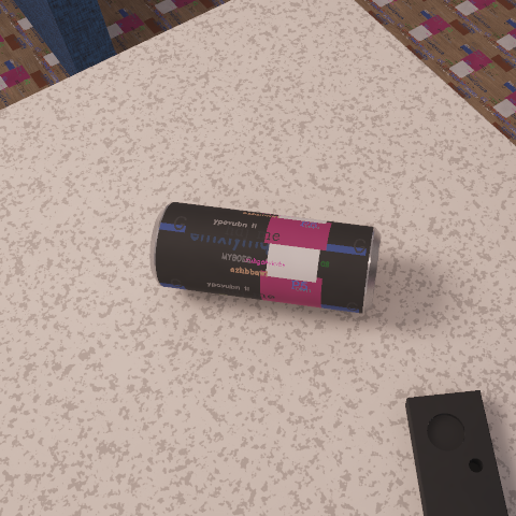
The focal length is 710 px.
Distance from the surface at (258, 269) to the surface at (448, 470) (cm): 15.4
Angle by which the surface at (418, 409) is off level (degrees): 0
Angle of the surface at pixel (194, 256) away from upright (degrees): 49
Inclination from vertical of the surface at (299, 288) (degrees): 23
